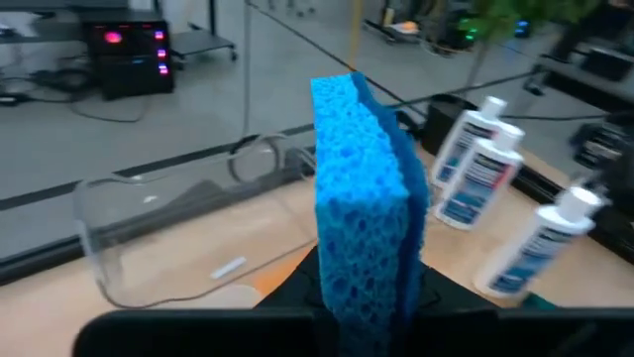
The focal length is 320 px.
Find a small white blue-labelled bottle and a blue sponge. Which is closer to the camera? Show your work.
Small white blue-labelled bottle: pixel (491, 162), depth ≈ 43.9 cm
Blue sponge: pixel (367, 206), depth ≈ 5.4 cm
Comparison: 5.4 < 43.9
Answer: blue sponge
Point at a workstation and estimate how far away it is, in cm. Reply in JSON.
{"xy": [263, 247], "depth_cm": 42.7}
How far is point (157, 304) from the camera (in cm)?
34.6
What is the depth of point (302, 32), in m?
3.908
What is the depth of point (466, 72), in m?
3.831
